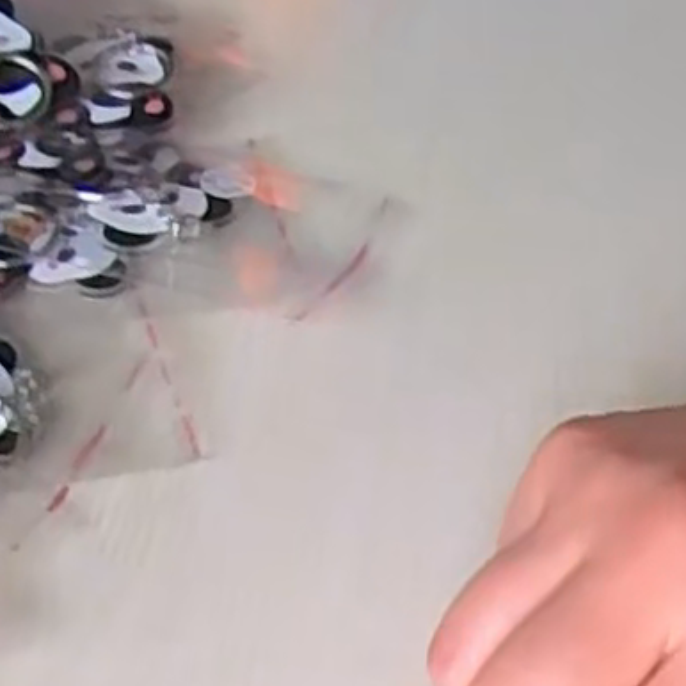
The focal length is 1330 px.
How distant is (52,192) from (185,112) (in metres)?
0.05

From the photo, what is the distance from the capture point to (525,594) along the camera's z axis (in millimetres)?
234

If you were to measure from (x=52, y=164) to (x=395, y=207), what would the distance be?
9.5 centimetres

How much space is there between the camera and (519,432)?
1.087 feet

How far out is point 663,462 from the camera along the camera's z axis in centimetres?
23.3

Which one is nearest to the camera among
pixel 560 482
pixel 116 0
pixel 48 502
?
pixel 560 482

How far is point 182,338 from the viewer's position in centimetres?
33.1

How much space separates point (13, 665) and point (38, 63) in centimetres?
17.8

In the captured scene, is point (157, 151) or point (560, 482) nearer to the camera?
point (560, 482)

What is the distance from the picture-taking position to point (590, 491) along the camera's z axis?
237 mm

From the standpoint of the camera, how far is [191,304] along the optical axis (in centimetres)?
33.6

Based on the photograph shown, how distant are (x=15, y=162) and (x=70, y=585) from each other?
0.13 metres

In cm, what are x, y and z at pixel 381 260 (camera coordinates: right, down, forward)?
(1.0, -2.2, 35.6)

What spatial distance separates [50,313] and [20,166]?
0.166 feet

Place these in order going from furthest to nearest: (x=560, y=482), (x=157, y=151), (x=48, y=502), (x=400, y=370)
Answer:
(x=157, y=151)
(x=400, y=370)
(x=48, y=502)
(x=560, y=482)

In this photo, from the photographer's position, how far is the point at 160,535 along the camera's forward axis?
0.30m

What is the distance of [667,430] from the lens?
248mm

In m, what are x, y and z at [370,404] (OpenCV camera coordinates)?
(0.007, 0.015, 0.329)

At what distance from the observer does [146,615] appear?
0.941 ft

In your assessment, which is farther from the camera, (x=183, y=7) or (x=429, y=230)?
(x=183, y=7)

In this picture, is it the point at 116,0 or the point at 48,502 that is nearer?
the point at 48,502

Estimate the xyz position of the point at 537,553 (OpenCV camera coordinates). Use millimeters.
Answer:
(35, 38, 239)

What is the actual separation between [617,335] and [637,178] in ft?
0.21
